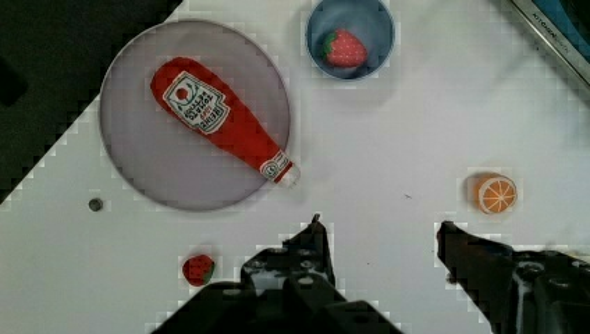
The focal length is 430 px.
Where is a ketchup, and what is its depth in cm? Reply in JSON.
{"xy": [223, 118], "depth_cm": 51.5}
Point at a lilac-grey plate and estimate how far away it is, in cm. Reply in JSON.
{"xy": [153, 160], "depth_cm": 56.2}
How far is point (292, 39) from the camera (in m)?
0.576
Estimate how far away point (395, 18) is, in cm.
58.0
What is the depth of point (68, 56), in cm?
127.2
